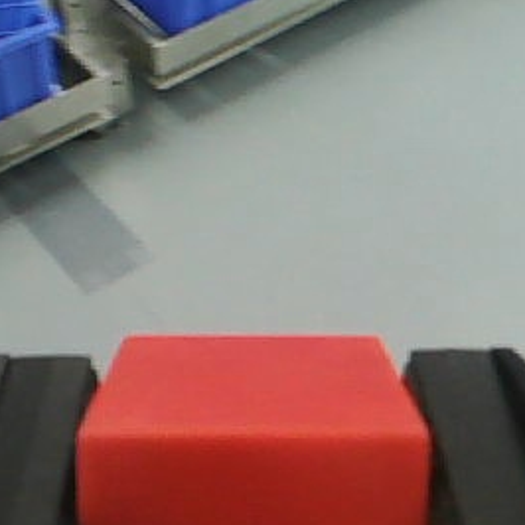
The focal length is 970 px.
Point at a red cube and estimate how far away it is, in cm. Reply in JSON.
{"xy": [253, 466], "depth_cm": 9.5}
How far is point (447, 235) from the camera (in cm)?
150.8
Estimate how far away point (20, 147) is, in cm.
132.9
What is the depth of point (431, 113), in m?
1.788
